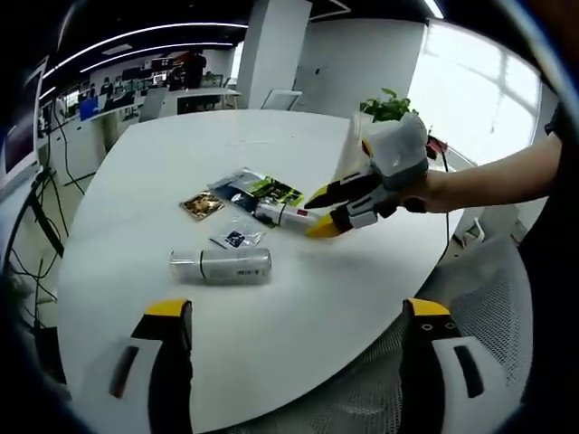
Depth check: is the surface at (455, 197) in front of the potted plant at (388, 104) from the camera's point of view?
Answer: Yes
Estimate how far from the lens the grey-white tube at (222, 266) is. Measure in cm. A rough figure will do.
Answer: The grey-white tube at (222, 266) sits about 20 cm away.
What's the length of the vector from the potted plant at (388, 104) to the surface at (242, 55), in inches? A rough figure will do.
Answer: The distance is about 108 in.
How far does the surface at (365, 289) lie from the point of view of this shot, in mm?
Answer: 241 mm, roughly.
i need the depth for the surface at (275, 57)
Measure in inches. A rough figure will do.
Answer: I'd say 83 in.
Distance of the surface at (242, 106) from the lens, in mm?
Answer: It's 2595 mm away.
